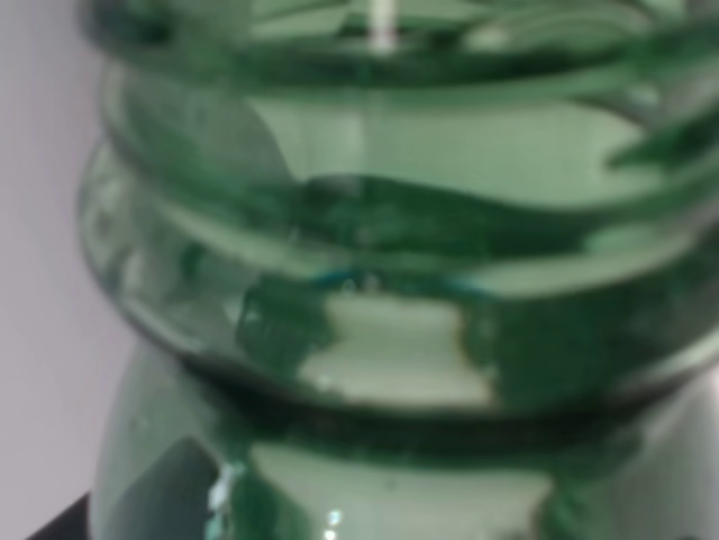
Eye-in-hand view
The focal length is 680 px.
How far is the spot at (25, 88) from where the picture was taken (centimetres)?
29.4 cm

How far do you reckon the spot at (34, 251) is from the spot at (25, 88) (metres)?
0.070 m

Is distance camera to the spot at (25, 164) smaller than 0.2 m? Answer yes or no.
no

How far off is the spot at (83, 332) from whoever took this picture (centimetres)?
31.6 cm

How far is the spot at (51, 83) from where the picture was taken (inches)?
11.9 in

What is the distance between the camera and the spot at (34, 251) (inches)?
11.9 in

